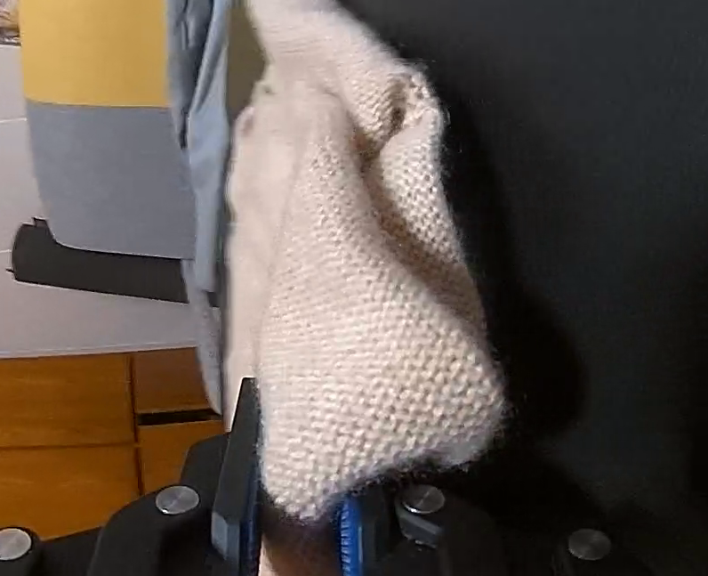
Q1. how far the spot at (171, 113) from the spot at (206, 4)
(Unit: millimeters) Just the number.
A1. 266

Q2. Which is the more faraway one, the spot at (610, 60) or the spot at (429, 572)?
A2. spot at (610, 60)

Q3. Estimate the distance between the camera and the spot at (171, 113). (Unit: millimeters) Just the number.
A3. 977

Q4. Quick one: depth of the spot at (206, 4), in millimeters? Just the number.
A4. 771

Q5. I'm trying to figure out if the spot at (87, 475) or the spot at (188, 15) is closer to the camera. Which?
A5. spot at (188, 15)

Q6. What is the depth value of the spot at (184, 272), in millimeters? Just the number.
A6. 1227

